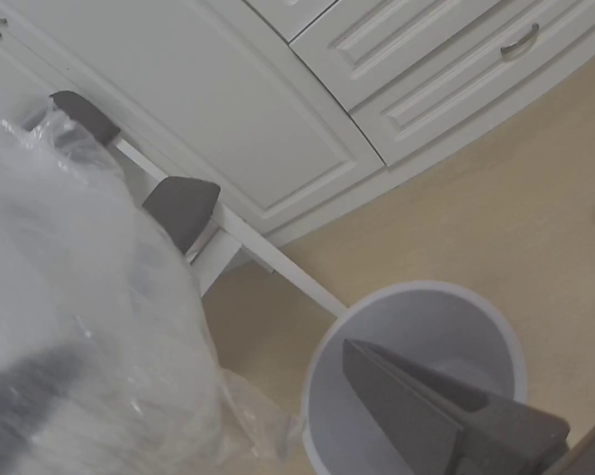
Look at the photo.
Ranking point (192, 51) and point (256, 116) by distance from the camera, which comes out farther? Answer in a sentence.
As for point (192, 51) and point (256, 116), the farther away is point (256, 116).
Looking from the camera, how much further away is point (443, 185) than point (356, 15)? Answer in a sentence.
From the viewpoint, point (443, 185) is farther than point (356, 15) by approximately 22.6 cm.
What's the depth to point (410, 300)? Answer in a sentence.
Seen from the camera, point (410, 300) lies at a depth of 33.6 cm.
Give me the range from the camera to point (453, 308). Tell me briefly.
Point (453, 308) sits 30.8 cm from the camera.
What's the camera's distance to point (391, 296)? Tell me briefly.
The camera depth at point (391, 296) is 33.9 cm.
